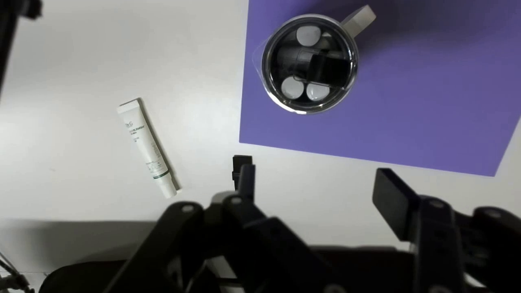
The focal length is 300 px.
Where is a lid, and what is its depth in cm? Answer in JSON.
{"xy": [298, 67], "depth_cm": 26.9}
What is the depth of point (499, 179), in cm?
37.8
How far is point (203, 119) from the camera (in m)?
0.398
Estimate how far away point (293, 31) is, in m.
0.258
